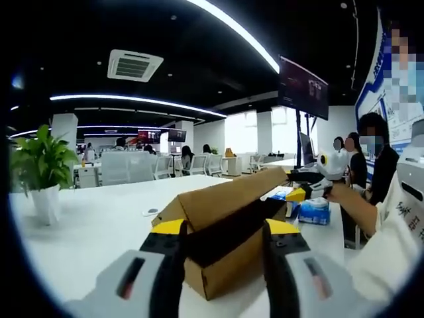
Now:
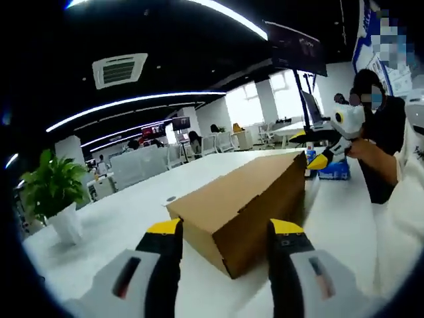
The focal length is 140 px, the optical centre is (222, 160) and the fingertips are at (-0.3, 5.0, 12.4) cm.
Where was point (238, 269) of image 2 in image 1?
[215, 290]
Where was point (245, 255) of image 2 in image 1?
[225, 275]
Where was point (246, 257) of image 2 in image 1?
[225, 277]
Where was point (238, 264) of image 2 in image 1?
[216, 284]
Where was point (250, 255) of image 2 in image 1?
[230, 276]
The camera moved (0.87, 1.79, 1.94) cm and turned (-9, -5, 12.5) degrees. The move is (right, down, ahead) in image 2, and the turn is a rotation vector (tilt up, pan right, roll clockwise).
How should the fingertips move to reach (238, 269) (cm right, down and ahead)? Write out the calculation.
Same point in image 1: (215, 290)
Lens distortion: too large to triangulate
Depth ≈ 15.3 cm
Right of the camera ≈ 2.4 cm
Down from the camera ≈ 15.7 cm
Offset = (right, down, depth) - fingertips = (2.4, 15.7, 15.3) - (-0.3, 5.0, 12.4) = (2.7, 10.7, 2.9) cm
Is that point where the fingertips would close? no
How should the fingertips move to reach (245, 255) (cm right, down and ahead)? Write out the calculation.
Same point in image 1: (225, 275)
Lens distortion: too large to triangulate
Depth ≈ 15.9 cm
Right of the camera ≈ 3.2 cm
Down from the camera ≈ 13.2 cm
Offset = (right, down, depth) - fingertips = (3.2, 13.2, 15.9) - (-0.3, 5.0, 12.4) = (3.5, 8.2, 3.5) cm
Is that point where the fingertips would close? no
